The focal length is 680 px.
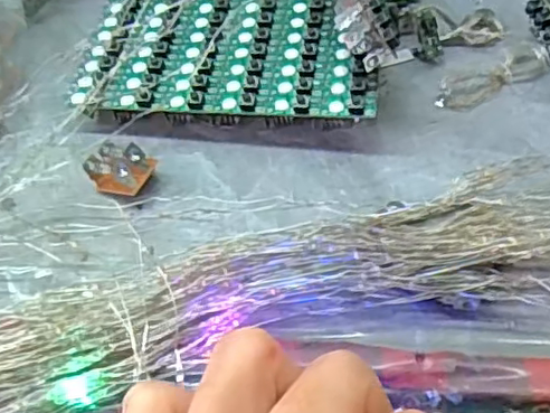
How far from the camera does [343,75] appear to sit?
0.275m

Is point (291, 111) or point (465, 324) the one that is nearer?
point (465, 324)

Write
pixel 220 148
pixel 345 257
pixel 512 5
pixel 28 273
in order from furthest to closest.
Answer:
pixel 512 5
pixel 220 148
pixel 28 273
pixel 345 257

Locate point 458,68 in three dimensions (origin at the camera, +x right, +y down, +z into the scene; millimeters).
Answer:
(81, -61, 297)

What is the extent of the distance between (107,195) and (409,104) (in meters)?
0.131

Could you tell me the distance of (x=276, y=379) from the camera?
0.516 ft

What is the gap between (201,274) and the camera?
22.6cm

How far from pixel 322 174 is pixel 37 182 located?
11.7 centimetres

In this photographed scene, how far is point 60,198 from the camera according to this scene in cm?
27.6

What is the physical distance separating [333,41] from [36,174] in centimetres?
13.6

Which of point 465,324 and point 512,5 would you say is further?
point 512,5

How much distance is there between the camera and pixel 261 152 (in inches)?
11.06

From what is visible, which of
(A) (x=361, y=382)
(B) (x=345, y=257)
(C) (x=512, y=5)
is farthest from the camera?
(C) (x=512, y=5)

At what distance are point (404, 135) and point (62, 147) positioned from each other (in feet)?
0.477

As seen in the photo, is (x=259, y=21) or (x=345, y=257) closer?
(x=345, y=257)

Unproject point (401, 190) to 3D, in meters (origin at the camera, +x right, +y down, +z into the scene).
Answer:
(0.049, -0.006, 0.264)

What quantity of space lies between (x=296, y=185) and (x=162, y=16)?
0.106m

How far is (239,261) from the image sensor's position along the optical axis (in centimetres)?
22.9

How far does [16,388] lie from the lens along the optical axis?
221 mm

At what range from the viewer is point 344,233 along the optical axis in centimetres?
23.1

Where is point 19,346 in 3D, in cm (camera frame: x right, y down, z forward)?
(-8.4, 4.6, 22.6)

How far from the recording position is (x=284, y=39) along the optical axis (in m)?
0.291

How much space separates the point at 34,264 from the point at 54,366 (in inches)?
1.97
